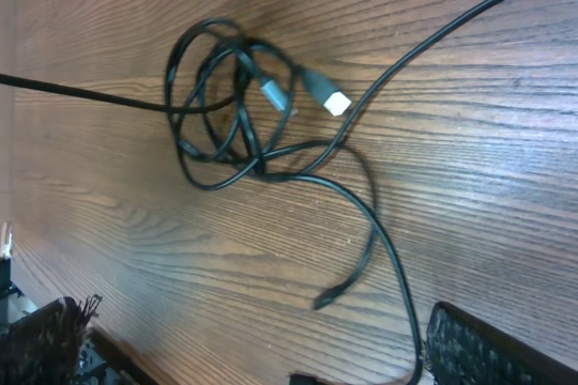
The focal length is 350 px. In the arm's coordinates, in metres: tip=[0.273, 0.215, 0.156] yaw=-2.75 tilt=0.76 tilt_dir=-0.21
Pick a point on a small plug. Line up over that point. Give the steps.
Small plug: pixel (326, 94)
Going straight down, the gripper lands at: (420, 239)
Gap right in the picture: about -0.067 m
Gap up in the picture: about 0.102 m
Picture right, in the arm's axes = (cos(yaw), sin(yaw)) = (cos(-2.75), sin(-2.75)) = (-0.924, -0.382)
Picture up, in the arm's axes = (-sin(yaw), cos(yaw)) = (0.382, -0.924)
Move = gap right * picture right + gap up * picture up = -0.067 * (-0.924, -0.382) + 0.102 * (0.382, -0.924) = (0.101, -0.069) m
Target = tip + move = (0.273, 0.215) + (0.101, -0.069) = (0.374, 0.146) m
Length of the move = sqrt(0.101^2 + (-0.069)^2) = 0.122 m
Already lined up (within 0.02 m)? 0.122 >= 0.02, so no
